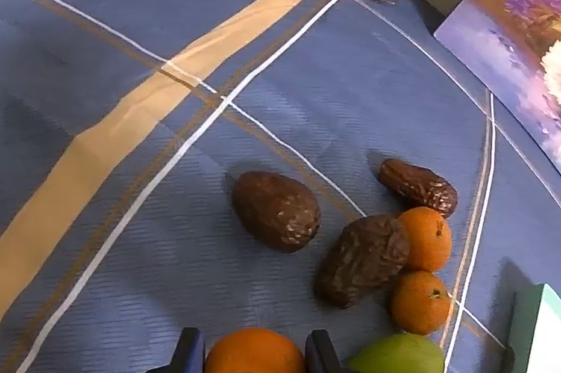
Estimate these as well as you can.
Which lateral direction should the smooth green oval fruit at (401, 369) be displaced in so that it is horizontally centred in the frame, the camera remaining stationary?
left
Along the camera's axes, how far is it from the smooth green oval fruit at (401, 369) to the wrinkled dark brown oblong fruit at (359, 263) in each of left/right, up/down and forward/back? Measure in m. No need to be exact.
0.02 to the left, then 0.05 up, then 0.02 forward
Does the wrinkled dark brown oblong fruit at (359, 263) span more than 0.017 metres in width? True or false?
true
